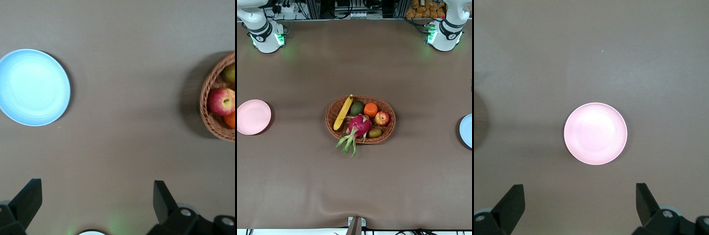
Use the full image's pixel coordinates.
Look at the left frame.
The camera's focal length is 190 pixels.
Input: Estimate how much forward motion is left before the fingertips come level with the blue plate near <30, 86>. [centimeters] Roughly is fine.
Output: Approximately 35 cm.
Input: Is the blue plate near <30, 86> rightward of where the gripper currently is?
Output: No.
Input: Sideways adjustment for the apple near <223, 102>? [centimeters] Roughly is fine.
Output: 29 cm right.
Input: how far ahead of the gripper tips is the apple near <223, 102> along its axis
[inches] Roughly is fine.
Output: Approximately 12 in.
